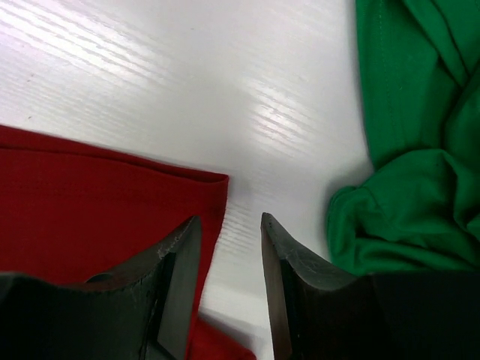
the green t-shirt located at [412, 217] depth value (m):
0.160
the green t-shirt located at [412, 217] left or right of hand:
right
